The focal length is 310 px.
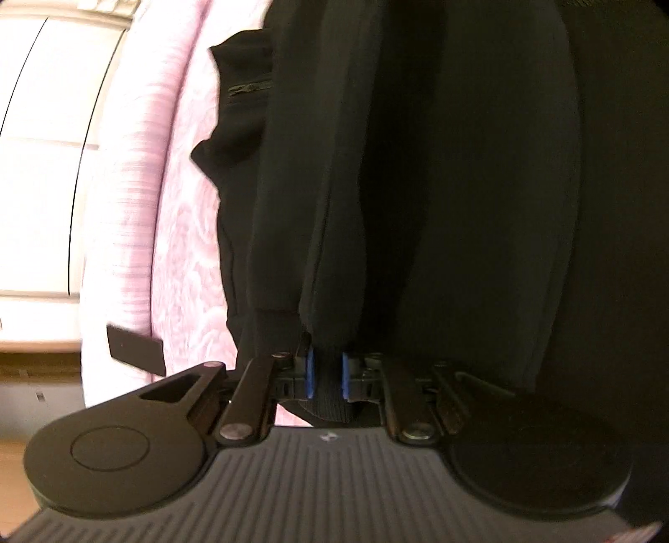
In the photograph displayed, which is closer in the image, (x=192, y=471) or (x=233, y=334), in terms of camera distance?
(x=192, y=471)

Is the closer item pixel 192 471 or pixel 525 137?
pixel 192 471

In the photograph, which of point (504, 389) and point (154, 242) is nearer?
point (504, 389)

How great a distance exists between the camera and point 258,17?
29.5 cm

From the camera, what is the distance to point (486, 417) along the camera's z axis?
6.3cm

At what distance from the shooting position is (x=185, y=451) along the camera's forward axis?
52 millimetres

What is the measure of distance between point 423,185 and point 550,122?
0.063 m

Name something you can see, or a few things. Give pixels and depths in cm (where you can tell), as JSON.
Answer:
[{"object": "pink bedspread", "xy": [188, 251], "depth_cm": 37.2}, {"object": "black strap", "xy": [136, 348], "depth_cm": 48.1}, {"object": "black garment", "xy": [418, 188]}]

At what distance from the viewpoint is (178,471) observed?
4.6 centimetres

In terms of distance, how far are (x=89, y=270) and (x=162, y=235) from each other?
0.222 meters

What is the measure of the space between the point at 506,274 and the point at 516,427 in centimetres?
6.6

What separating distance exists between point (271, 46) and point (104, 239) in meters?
0.442

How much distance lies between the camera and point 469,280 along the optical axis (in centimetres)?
11.8

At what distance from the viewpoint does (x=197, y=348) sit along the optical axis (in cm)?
35.4

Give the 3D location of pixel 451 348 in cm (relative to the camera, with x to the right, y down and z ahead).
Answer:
(5.2, 3.0, 12.5)

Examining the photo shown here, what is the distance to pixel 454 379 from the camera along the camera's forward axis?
8.7 centimetres

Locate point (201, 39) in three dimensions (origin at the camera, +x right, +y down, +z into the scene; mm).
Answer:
(-270, -495, 461)

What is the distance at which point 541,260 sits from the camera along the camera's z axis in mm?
97
